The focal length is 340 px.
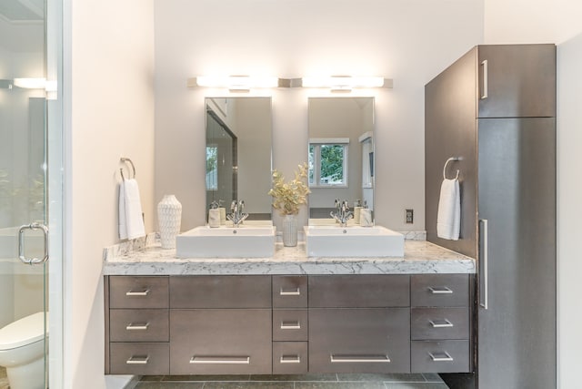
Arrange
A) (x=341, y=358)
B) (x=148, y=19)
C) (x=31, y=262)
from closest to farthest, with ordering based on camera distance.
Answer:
(x=31, y=262), (x=341, y=358), (x=148, y=19)

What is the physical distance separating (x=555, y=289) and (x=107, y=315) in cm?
245

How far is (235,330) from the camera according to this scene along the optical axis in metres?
1.88

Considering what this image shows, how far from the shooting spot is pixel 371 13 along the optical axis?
8.32 ft

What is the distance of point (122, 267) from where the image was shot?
1883 millimetres

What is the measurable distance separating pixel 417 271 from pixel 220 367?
121 centimetres

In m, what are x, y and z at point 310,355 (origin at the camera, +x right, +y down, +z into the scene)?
(0.11, 0.89, 1.88)

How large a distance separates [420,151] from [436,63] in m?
0.67

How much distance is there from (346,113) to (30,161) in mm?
1941

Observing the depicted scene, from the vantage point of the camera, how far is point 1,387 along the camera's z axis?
154 centimetres

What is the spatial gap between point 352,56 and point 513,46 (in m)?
1.06

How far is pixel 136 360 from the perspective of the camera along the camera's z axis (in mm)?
1882

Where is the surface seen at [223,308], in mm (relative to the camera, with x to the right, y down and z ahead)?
(-375, 628, 1878)

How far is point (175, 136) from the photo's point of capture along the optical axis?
8.43 ft

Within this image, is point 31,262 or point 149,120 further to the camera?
point 149,120

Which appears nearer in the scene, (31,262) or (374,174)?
(31,262)

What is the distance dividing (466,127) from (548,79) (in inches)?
18.3

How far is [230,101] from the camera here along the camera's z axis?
255 cm

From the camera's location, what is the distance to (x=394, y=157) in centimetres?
257

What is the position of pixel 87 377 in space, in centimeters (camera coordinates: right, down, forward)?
(-105, 94, 175)

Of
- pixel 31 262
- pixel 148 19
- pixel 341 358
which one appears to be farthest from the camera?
pixel 148 19

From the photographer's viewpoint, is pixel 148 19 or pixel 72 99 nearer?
pixel 72 99

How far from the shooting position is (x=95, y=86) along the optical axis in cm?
180
